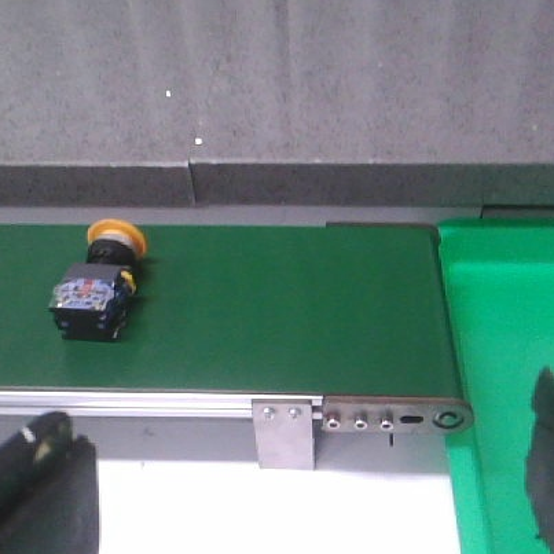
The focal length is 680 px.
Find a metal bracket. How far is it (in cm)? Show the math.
Location: (283, 421)
Opposite edges: (255, 434), (312, 434)
Size in pixels = 312 - 255 = 57 px
Actual size: about 3.3 cm
Depth = focal length * actual size / size in pixels = 680 * 3.3 / 57 = 39.4 cm
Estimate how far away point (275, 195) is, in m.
0.52
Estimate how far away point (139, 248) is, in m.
0.45
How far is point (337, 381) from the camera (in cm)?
37.7
